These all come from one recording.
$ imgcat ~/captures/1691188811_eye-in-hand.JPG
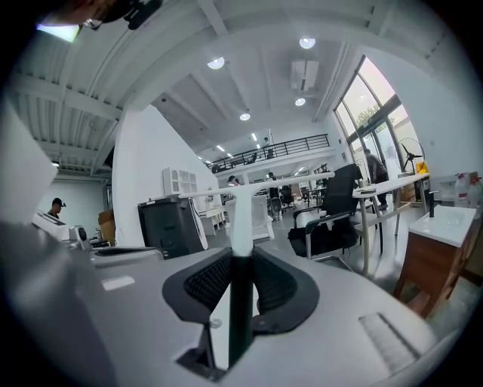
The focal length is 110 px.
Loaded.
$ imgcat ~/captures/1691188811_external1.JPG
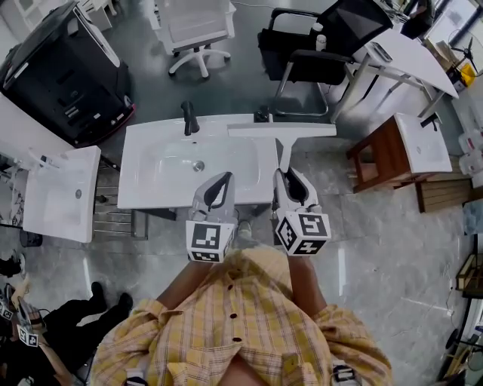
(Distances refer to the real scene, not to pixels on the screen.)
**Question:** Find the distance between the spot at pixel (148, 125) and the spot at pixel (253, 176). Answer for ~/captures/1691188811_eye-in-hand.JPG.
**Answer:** 5.49 metres

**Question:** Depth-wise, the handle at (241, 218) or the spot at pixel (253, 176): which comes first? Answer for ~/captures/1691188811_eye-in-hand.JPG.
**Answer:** the handle at (241, 218)

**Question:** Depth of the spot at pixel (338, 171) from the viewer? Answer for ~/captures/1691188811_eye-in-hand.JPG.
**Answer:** 0.81 metres

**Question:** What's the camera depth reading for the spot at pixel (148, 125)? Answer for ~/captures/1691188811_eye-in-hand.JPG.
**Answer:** 2.04 metres

